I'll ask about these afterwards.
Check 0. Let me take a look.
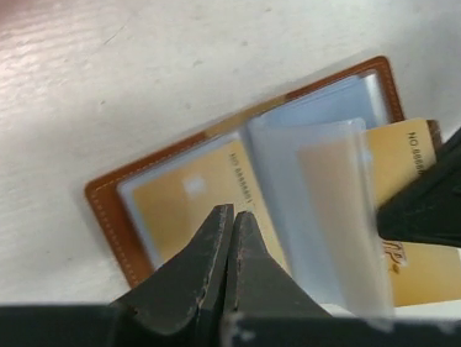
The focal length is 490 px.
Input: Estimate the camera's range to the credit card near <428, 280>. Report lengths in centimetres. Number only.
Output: 20.6
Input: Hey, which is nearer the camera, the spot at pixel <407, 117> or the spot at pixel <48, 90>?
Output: spot at pixel <48, 90>
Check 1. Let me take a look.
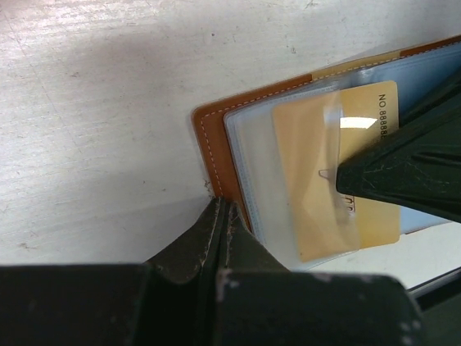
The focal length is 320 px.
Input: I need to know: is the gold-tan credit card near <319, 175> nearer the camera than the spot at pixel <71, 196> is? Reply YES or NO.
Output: NO
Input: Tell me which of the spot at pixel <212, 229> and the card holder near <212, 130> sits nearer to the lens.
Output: spot at pixel <212, 229>
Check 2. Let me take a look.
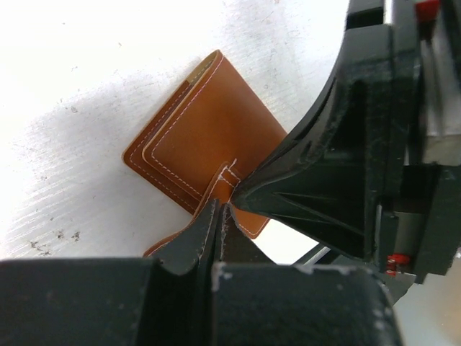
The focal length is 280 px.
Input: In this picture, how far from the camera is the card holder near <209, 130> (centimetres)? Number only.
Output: 15.7
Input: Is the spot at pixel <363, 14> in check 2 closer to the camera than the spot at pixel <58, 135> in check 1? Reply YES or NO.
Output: YES
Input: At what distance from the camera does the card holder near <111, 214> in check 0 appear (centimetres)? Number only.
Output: 21.1
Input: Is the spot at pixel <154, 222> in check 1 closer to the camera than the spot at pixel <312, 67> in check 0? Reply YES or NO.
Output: YES
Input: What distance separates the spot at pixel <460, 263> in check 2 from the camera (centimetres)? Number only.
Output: 41.2
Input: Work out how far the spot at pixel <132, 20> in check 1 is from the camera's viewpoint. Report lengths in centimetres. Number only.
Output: 11.6
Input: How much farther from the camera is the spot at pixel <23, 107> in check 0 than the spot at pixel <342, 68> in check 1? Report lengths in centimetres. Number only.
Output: 4.5
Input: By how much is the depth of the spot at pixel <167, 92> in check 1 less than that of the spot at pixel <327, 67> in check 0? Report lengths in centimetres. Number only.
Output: 11.3
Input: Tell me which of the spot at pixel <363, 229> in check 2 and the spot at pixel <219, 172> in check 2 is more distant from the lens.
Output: spot at pixel <219, 172> in check 2
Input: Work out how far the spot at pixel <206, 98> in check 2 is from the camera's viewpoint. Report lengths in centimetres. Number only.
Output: 15.3
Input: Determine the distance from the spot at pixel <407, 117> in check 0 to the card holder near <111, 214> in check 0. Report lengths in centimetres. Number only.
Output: 16.5
